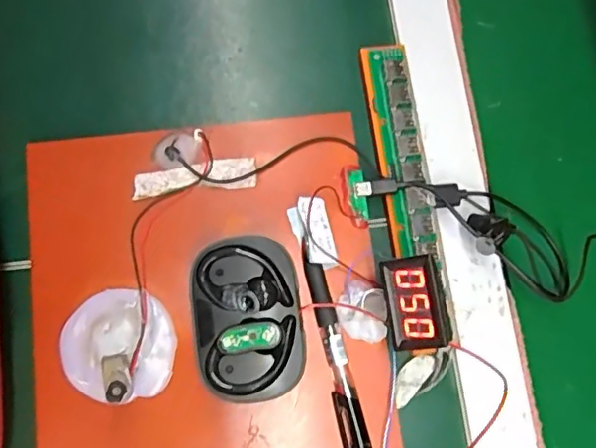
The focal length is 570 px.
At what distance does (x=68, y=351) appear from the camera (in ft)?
1.060

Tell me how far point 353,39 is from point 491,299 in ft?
0.657

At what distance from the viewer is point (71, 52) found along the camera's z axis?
39.3 centimetres

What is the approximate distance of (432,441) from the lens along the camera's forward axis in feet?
1.133

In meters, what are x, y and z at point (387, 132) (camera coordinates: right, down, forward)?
(0.057, -0.058, 0.363)

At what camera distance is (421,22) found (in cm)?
39.6

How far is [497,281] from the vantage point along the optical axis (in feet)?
1.189

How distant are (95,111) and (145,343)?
161 mm

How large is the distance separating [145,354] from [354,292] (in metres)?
0.126

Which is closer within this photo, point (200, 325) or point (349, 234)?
point (200, 325)

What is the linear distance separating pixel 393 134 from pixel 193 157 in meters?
0.126

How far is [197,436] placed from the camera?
321mm

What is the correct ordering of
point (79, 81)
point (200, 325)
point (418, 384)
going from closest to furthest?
point (200, 325)
point (418, 384)
point (79, 81)

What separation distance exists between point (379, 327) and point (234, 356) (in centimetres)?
8.8

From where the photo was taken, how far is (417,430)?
34.9 centimetres

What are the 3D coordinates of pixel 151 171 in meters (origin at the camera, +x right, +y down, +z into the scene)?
(-0.089, -0.032, 0.348)

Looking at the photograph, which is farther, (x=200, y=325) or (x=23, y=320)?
(x=23, y=320)

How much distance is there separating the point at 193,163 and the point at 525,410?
9.92 inches

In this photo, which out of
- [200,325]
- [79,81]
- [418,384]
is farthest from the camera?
[79,81]

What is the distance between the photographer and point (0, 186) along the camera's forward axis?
361 millimetres

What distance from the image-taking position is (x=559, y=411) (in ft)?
1.151

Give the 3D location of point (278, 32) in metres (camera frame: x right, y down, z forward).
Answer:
(-0.014, -0.135, 0.402)

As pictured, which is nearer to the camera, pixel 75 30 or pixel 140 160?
pixel 140 160
